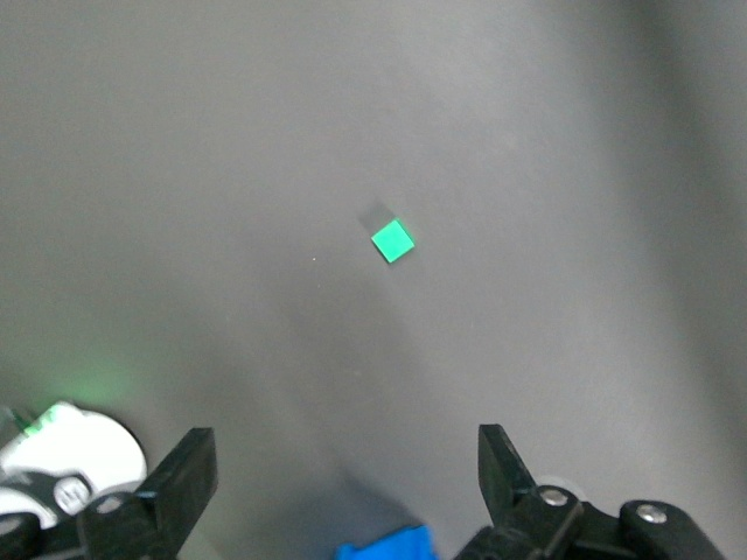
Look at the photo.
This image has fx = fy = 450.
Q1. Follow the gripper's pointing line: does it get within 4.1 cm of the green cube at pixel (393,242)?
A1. no

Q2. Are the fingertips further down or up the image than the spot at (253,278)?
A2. The fingertips are further down in the image.

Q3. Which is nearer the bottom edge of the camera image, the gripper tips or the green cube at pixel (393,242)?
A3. The gripper tips are nearer the bottom of the camera image than the green cube at pixel (393,242).

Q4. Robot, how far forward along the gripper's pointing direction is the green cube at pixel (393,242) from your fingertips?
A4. Moving straight along its axis, the tool tip reaches the level of the green cube at pixel (393,242) after 390 mm.

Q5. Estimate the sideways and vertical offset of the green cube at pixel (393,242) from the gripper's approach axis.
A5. The in-plane displacement from the gripper axis to the green cube at pixel (393,242) amounts to 30 mm right and 80 mm up.

